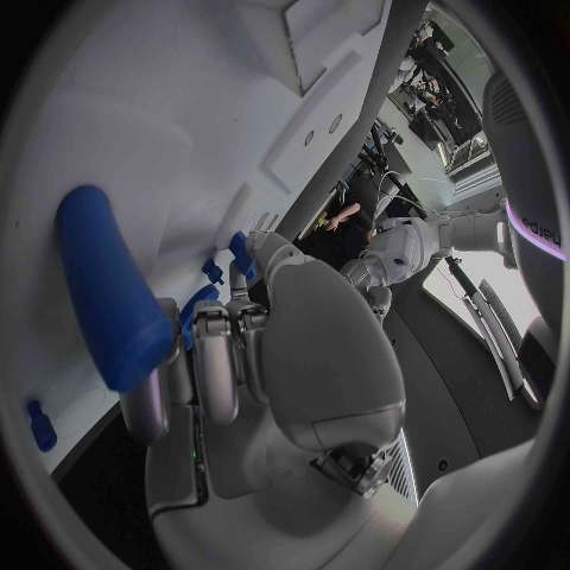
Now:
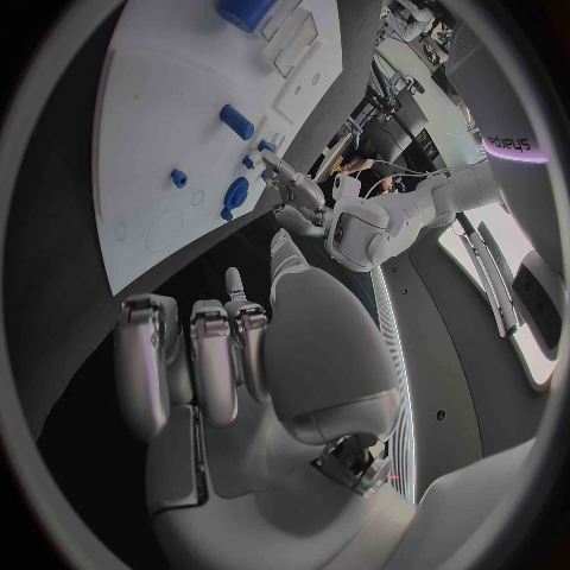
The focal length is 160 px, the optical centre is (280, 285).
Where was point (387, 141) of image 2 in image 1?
[372, 196]
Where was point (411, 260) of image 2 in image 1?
[397, 309]
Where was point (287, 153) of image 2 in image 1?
[278, 228]
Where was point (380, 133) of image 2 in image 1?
[366, 188]
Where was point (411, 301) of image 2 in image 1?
[401, 352]
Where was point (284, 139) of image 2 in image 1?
[276, 218]
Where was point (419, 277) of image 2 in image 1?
[407, 326]
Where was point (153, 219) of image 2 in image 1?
out of view
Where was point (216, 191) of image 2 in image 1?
hidden
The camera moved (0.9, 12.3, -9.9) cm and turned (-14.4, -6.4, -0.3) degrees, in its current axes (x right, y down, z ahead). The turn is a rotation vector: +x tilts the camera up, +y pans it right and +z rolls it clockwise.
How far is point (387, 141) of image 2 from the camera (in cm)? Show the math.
In image 1: (372, 196)
Lens distortion: too large to triangulate
Estimated depth ≈ 108.8 cm
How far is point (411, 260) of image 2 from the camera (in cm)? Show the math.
In image 1: (397, 309)
Lens distortion: too large to triangulate
Estimated depth ≈ 196.2 cm
